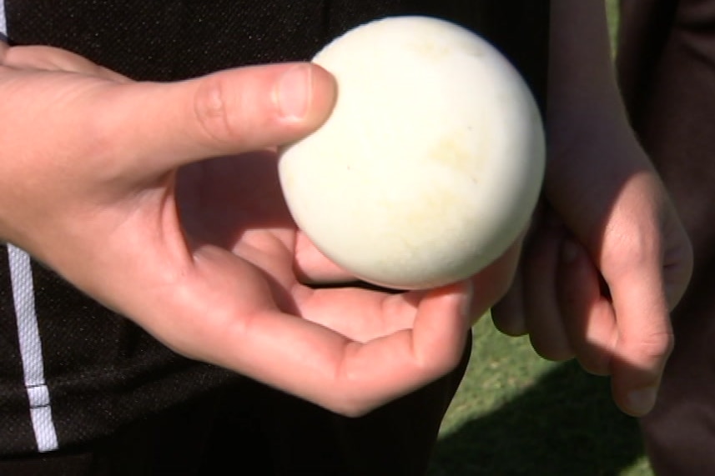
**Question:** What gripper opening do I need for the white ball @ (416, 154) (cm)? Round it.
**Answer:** 7 centimetres.

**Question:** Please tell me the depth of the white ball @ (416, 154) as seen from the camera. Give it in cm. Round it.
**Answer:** 47 centimetres.

